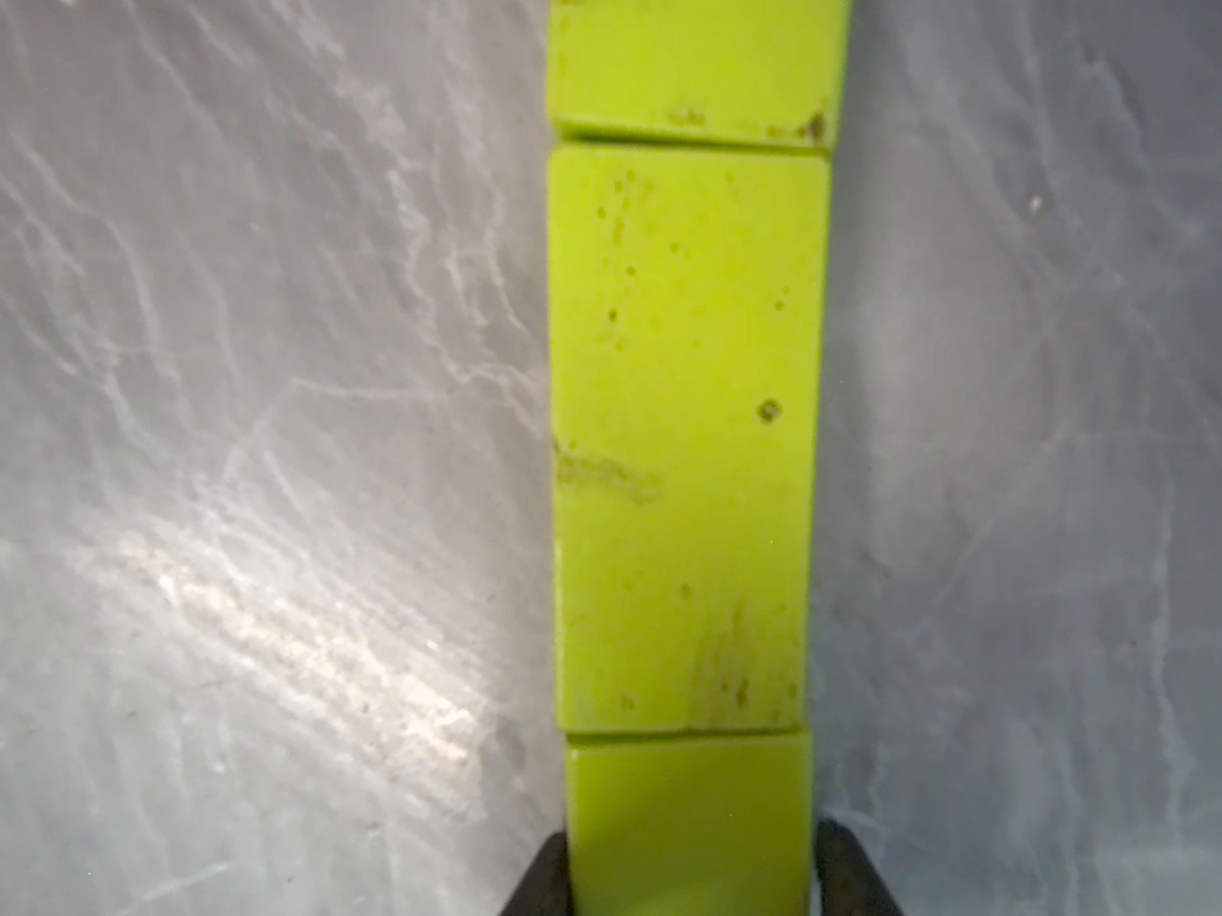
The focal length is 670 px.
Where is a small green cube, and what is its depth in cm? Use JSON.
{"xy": [689, 793], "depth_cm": 8.1}
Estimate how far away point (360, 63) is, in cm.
7.8
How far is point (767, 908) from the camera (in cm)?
8.5
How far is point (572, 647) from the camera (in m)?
0.08
